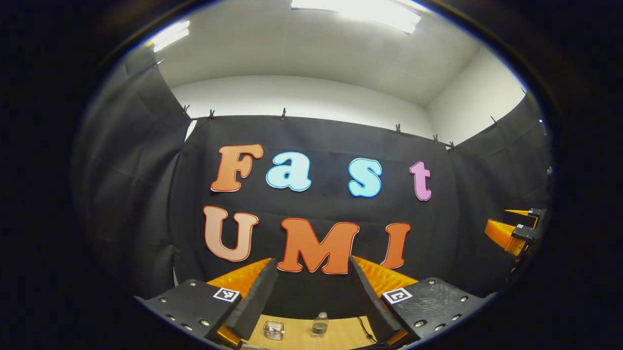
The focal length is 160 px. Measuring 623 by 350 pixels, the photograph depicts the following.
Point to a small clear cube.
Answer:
(274, 330)

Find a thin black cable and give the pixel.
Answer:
[367, 334]

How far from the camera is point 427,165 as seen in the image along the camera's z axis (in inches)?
18.42

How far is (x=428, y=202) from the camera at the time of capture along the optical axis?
0.415m

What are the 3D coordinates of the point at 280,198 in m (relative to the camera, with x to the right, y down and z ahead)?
(-0.082, 0.071, 0.408)

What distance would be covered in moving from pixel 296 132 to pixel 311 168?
0.496 ft

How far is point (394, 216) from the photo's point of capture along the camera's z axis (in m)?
0.405

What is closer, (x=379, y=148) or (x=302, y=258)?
(x=302, y=258)

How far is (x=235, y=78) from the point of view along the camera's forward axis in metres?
0.751

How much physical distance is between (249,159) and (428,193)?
587 mm

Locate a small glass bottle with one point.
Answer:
(319, 324)

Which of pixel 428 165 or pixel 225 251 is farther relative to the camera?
pixel 428 165

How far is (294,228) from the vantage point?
0.371 meters

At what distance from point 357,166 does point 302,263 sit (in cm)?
33.9

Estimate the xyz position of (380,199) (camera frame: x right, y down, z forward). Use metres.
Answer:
(0.201, 0.081, 0.423)

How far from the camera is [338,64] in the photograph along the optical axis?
75.3 cm

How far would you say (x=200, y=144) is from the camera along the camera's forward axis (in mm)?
445

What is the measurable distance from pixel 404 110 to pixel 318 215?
3.217 feet

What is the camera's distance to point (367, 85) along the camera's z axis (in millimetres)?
890
